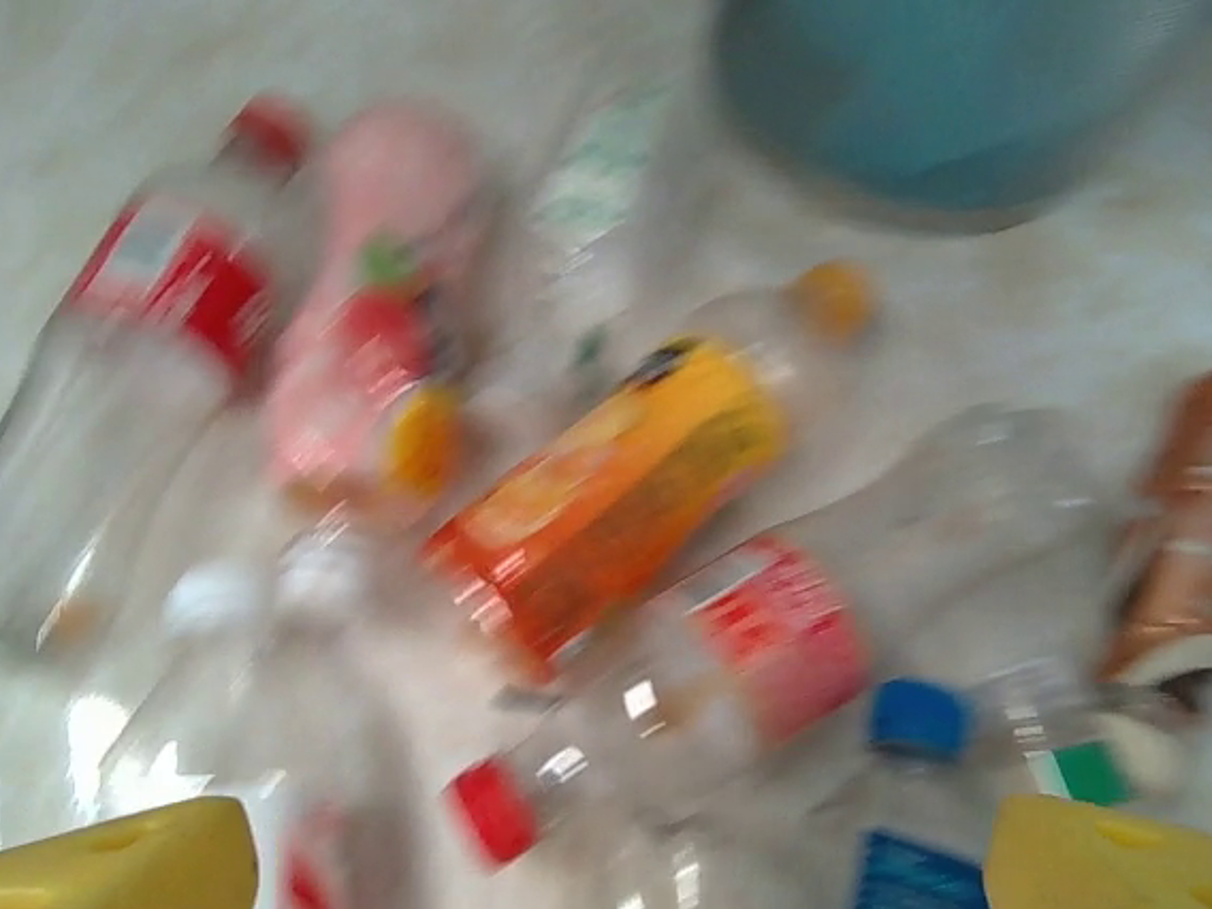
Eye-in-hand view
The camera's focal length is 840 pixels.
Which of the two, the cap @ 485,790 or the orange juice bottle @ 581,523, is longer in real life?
orange juice bottle

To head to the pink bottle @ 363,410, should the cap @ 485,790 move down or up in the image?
up

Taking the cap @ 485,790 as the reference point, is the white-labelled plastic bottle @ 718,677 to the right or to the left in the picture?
right

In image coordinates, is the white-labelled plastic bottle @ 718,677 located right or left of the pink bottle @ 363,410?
right

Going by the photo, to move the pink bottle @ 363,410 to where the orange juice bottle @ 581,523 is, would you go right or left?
right

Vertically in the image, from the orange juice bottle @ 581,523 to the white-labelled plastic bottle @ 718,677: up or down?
down

